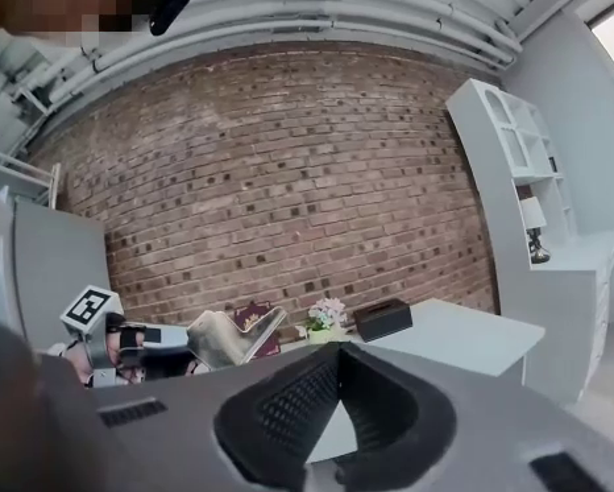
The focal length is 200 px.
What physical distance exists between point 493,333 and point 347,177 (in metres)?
0.902

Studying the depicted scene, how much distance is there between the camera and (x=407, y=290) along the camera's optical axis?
3.061 feet

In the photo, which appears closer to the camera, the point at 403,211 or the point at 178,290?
the point at 178,290

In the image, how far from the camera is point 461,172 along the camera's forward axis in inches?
39.60

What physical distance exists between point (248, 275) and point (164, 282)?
0.434m

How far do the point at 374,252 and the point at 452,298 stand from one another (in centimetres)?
57.4

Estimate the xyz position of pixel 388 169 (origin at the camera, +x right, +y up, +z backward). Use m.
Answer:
(0.430, 0.419, -0.975)

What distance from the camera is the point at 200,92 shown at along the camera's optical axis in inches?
37.68

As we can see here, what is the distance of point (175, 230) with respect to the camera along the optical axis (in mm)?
905

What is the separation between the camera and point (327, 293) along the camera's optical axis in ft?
3.003

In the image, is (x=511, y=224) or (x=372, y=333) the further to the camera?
(x=511, y=224)

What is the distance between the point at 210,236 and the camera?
91.0 centimetres

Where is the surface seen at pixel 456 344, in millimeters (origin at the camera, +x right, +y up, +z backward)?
(440, -305, -458)

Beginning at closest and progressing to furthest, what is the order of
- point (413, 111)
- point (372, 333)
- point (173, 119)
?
point (372, 333) < point (173, 119) < point (413, 111)

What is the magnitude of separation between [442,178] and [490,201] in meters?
0.333

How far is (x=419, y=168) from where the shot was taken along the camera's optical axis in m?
0.988

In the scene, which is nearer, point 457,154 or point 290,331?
point 290,331

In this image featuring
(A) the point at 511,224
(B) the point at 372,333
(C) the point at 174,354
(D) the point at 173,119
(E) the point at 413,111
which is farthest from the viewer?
(E) the point at 413,111

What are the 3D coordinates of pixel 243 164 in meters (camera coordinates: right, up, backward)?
(-0.322, 0.399, -0.940)

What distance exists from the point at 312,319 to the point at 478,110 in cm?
144.6

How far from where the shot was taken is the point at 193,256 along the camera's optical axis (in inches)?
35.43

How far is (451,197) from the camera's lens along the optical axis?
987 millimetres

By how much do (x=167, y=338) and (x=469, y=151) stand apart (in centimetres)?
153.1
